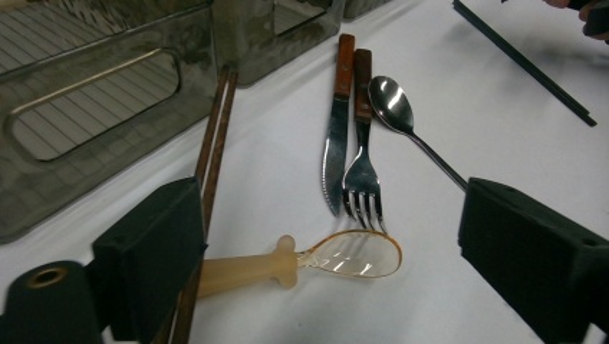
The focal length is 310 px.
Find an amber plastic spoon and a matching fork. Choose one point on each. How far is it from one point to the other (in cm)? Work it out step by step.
Amber plastic spoon: pixel (316, 258), depth ≈ 15.6 cm
Matching fork: pixel (359, 159), depth ≈ 21.1 cm
Gap in the image plane ≈ 6.0 cm
Depth gap = 21.1 - 15.6 = 5.5 cm
Distance = √(gap in the image plane² + depth gap²) = √(6.0² + 5.5²) = 8.1 cm
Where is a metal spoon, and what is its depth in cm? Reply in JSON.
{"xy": [391, 108], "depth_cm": 23.7}
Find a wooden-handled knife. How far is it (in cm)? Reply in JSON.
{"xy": [338, 144], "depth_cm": 21.7}
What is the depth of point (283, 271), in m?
0.147
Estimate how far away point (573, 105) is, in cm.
28.9
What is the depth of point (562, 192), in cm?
21.7
